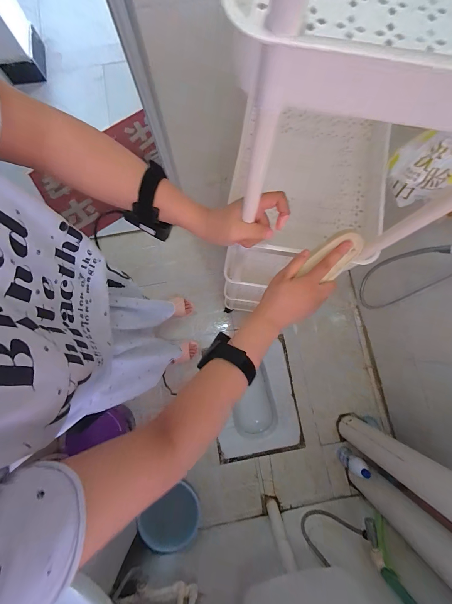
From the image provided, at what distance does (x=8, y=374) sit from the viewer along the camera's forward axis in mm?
198

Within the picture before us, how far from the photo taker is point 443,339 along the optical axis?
0.817 metres

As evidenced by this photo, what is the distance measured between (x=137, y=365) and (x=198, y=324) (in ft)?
2.582

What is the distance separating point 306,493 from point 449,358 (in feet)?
2.552

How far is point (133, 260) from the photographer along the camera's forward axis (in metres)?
1.353

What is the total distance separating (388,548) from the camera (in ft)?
2.682

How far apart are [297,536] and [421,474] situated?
0.478m

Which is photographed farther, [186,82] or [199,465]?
[199,465]

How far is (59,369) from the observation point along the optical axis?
24.5 cm

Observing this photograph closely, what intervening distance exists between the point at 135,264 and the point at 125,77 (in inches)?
48.98

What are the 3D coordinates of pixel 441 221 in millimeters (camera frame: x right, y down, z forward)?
(592, -221, 726)

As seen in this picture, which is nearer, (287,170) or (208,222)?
(208,222)

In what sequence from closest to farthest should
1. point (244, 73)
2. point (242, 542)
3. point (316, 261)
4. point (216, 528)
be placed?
point (316, 261), point (244, 73), point (242, 542), point (216, 528)

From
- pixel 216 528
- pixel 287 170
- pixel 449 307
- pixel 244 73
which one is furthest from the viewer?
pixel 216 528

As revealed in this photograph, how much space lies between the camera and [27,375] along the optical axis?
0.213m

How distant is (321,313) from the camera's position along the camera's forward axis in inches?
52.79

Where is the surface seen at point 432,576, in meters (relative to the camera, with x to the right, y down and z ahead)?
(0.564, 0.750, 0.718)

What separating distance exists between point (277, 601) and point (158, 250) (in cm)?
134.8

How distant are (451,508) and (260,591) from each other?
54.7cm

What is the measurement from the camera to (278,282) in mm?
408

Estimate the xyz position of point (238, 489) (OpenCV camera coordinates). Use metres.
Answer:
(0.052, 0.806, 1.128)

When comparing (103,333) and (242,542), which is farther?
(242,542)

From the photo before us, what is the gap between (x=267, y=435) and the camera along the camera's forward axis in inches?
47.75
